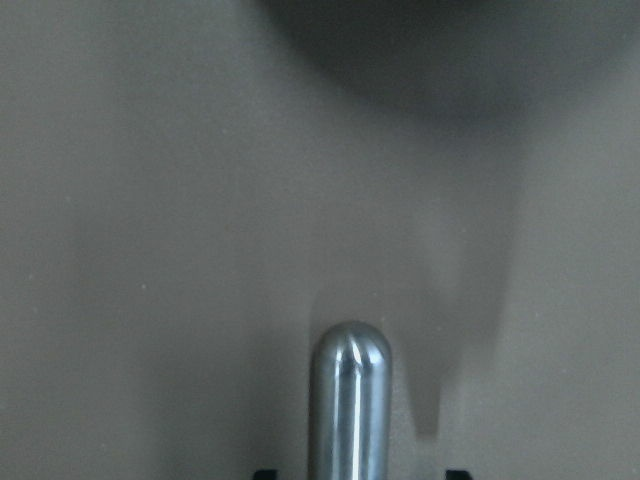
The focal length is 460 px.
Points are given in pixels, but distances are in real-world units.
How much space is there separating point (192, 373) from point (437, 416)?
0.290 ft

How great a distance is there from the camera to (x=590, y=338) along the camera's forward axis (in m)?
0.164

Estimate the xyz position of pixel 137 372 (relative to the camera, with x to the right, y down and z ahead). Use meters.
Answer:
(-0.063, 0.046, 0.158)

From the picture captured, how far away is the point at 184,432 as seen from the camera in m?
0.163

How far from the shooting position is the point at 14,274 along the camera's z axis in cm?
15.0

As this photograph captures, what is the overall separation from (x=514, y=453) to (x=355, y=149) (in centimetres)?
12.7

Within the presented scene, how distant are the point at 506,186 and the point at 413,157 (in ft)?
0.107

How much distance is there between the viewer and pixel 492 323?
16.1cm

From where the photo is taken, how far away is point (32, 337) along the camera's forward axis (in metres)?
0.155

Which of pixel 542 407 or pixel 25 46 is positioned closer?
pixel 25 46

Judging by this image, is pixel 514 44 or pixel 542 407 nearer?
pixel 514 44

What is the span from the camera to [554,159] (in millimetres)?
151

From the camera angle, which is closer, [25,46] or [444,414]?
[25,46]

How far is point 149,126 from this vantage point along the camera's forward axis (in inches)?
5.65

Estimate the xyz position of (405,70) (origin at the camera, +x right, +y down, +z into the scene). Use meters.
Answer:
(0.026, -0.052, 0.144)

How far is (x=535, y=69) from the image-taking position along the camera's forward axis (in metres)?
0.145

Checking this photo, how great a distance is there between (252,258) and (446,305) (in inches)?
2.68

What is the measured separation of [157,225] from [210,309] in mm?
33

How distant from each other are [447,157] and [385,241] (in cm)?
3.4

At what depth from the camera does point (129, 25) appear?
138mm

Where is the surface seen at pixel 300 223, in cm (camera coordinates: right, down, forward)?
(-0.7, -0.5, 15.1)
